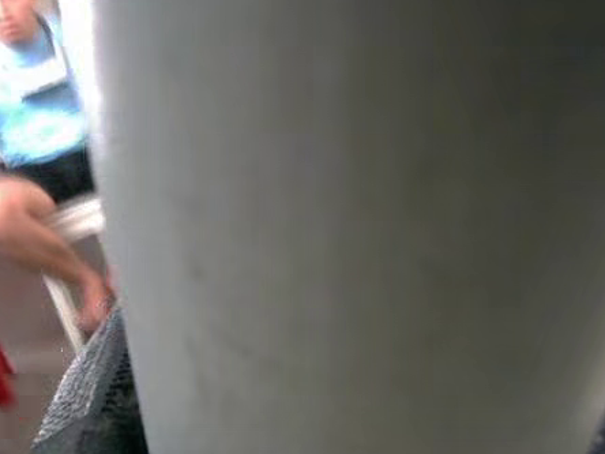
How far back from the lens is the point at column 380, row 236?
5 centimetres, roughly.

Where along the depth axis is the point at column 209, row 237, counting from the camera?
Somewhere near 5 centimetres.

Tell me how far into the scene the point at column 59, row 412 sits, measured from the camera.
About 7 centimetres.

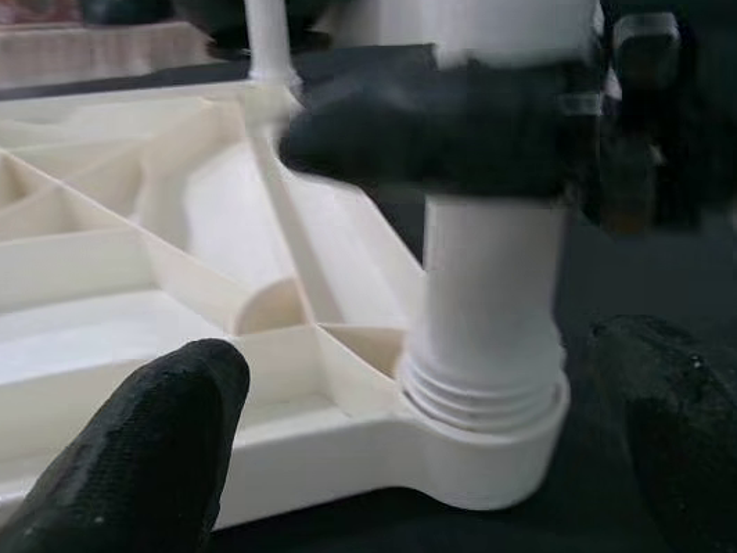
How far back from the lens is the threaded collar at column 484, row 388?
16 centimetres, roughly.

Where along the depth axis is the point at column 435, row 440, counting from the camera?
Somewhere near 17 centimetres.

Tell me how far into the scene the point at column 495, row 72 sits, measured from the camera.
About 11 centimetres.

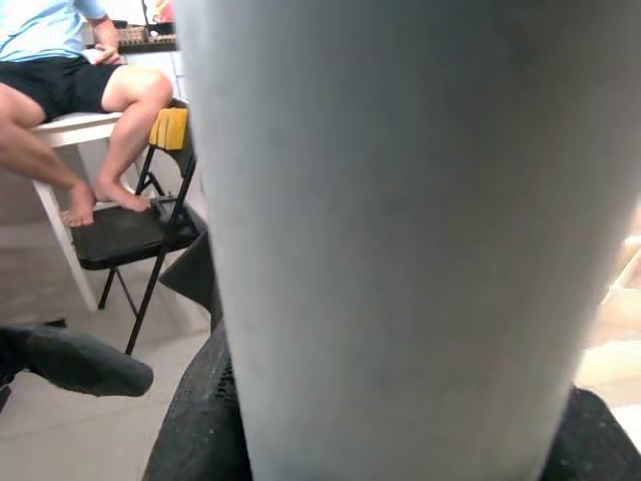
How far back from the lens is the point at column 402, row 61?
4 centimetres, roughly.

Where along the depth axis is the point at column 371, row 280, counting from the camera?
Somewhere near 5 centimetres.

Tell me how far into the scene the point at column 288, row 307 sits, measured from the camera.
About 5 centimetres.

